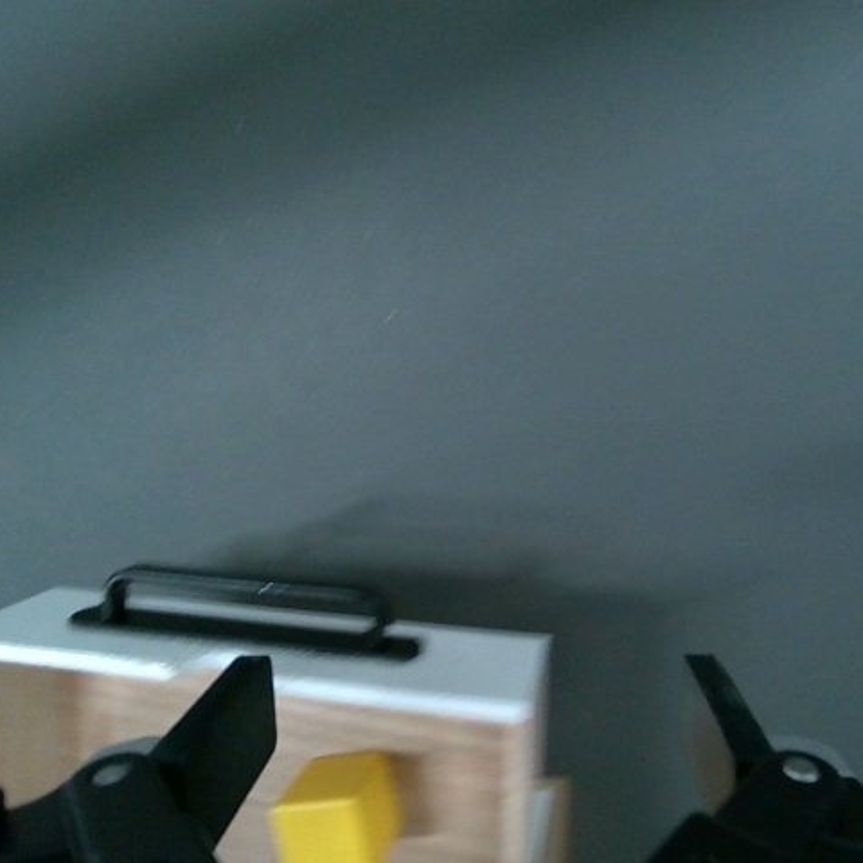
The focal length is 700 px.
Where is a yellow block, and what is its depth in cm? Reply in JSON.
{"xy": [338, 813], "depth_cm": 38.3}
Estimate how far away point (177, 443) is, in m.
0.506
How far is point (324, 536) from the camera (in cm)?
50.3
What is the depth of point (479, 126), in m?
0.436
